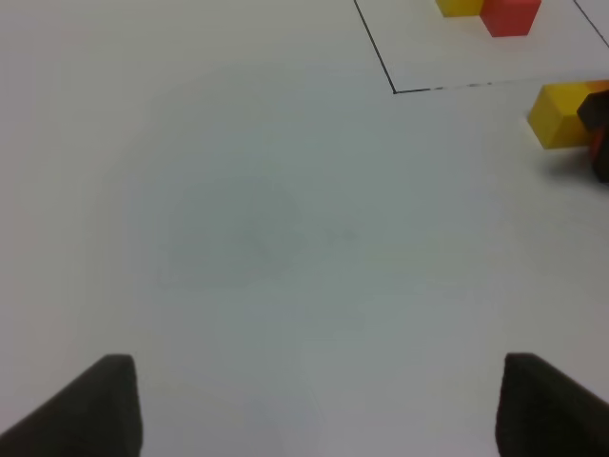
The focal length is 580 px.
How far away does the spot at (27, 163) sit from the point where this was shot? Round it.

Its depth is about 48 centimeters.

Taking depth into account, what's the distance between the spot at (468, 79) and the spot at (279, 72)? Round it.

Looks like 18 centimeters.

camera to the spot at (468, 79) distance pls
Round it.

Maybe 56 centimeters.

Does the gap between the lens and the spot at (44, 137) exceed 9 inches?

yes

